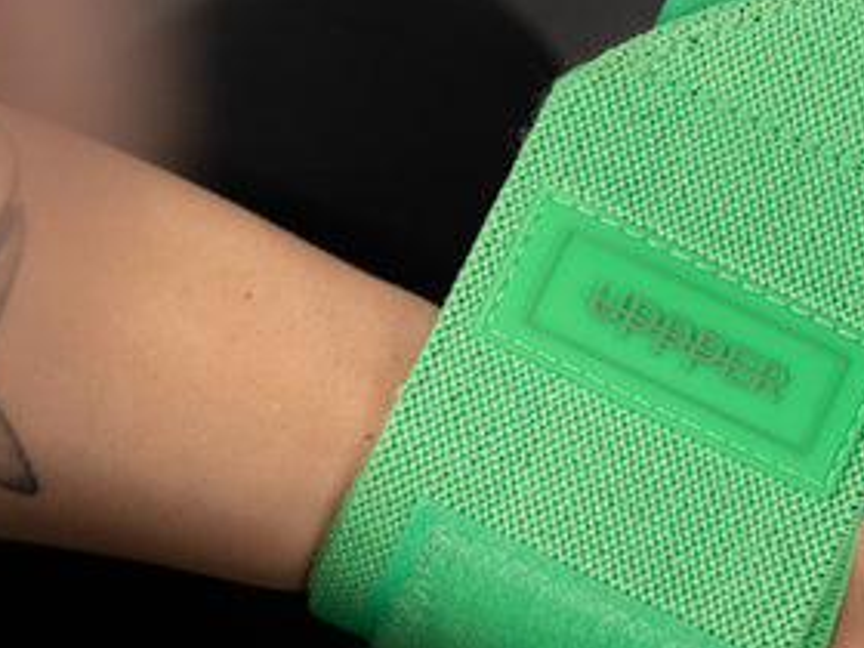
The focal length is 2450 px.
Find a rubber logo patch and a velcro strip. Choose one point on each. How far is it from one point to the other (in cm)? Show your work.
Rubber logo patch: pixel (686, 344), depth ≈ 45.0 cm
Velcro strip: pixel (544, 646), depth ≈ 45.1 cm
Difference across the image ≈ 6.2 cm
Depth difference = 45.1 - 45.0 = 0.1 cm
Distance = √(difference across the image² + depth difference²) = √(6.2² + 0.1²) = 6.2 cm
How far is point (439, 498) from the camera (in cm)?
44.5
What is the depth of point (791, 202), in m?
0.45
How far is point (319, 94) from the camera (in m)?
0.49
